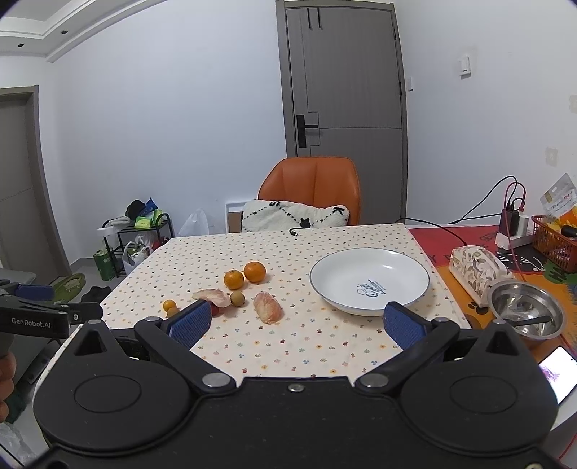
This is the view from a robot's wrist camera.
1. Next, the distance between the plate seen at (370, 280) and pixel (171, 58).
Somewhere around 2.17 m.
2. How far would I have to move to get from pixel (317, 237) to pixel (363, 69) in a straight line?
The distance is about 1.58 m.
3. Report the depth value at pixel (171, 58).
Maybe 1.60 m.
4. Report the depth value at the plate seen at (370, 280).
0.50 m or so.
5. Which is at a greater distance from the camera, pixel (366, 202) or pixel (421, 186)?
My answer is pixel (366, 202).
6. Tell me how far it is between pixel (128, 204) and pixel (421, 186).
I get 2.38 m.
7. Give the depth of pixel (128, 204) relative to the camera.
I'd estimate 2.05 m.
